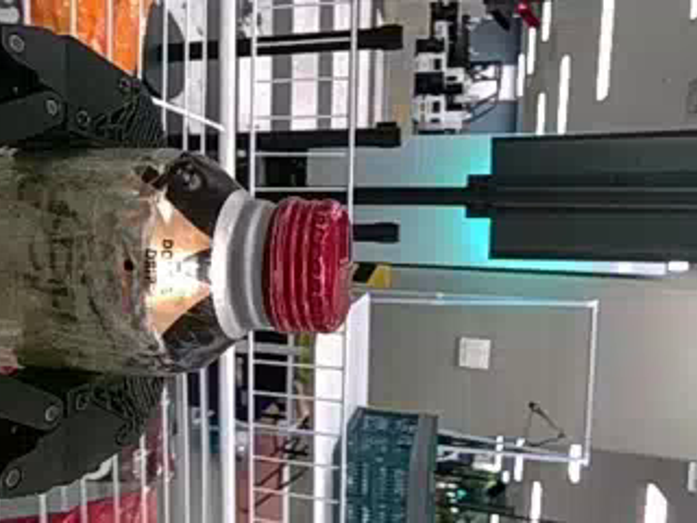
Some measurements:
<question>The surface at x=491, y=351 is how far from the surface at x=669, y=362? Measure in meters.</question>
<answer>~0.66 metres</answer>
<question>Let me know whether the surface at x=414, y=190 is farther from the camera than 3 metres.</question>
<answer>no</answer>
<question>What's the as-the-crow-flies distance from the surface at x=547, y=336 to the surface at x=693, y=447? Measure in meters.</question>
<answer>~0.68 metres</answer>
